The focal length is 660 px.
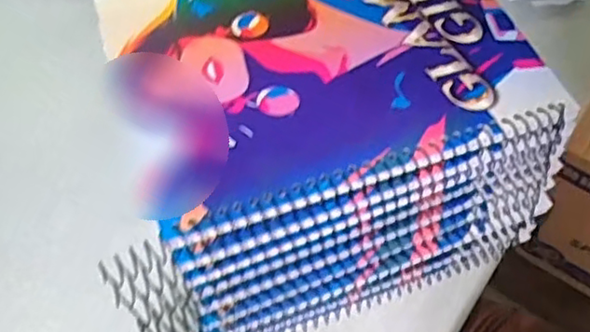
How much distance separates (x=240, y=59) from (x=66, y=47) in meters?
0.205

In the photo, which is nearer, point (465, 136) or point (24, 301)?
point (465, 136)

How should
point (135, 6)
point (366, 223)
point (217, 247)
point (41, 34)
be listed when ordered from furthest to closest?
point (41, 34) → point (135, 6) → point (366, 223) → point (217, 247)

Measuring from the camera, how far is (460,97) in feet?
0.992

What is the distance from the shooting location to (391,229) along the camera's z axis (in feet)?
1.032

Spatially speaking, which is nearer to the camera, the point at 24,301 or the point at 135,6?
the point at 135,6

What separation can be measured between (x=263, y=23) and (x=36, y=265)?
0.187 metres

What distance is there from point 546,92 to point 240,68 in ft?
0.479

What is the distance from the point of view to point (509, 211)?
1.139 feet

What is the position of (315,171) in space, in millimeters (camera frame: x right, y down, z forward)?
(9, 2, 278)

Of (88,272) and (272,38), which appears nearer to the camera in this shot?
(272,38)

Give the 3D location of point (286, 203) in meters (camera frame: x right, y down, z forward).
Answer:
(-0.003, 0.015, 0.273)

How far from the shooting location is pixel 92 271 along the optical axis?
0.376 metres

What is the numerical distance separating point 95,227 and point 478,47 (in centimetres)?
23.5

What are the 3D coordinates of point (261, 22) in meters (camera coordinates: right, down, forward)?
(-0.017, -0.071, 0.328)

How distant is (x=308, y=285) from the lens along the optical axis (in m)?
0.315

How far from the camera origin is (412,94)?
303 millimetres

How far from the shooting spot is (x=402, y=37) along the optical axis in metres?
0.323

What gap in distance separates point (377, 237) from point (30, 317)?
19.3 cm

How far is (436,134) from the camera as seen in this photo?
0.948ft

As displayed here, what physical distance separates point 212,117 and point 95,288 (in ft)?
0.447

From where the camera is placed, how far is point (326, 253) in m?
0.307

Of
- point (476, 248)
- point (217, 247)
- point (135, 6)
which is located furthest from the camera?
point (476, 248)
